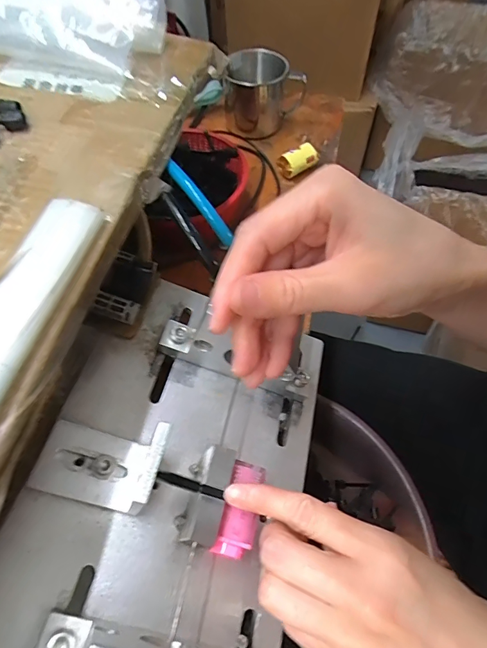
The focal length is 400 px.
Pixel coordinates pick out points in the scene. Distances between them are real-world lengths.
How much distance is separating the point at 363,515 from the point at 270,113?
1.538 feet

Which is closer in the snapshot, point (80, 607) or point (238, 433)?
point (80, 607)

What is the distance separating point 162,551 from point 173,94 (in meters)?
0.28

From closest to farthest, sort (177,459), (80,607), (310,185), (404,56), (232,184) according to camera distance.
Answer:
(310,185), (80,607), (177,459), (232,184), (404,56)

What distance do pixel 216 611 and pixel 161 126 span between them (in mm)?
282

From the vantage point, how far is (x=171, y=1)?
1429mm

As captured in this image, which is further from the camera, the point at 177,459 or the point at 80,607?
the point at 177,459

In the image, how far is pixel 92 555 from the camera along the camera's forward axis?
209 mm

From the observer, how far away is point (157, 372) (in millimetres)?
266

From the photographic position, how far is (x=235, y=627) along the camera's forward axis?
8.41 inches

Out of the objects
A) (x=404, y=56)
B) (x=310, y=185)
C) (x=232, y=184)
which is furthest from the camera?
(x=404, y=56)

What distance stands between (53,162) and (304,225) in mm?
157

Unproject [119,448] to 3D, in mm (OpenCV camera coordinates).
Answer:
(-72, 72, 232)

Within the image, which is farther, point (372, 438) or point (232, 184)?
point (372, 438)

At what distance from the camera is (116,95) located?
265 mm

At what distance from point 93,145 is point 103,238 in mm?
74

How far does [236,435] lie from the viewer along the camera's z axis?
0.27 metres

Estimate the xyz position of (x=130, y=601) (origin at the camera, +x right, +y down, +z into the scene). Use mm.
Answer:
(-58, 141, 205)

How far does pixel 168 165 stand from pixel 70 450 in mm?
177

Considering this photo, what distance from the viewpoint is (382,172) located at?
92.1cm

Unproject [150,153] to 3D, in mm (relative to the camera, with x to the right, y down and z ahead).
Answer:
(-54, -100, 236)

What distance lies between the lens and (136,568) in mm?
212

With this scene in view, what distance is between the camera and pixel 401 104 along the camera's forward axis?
4.265 feet
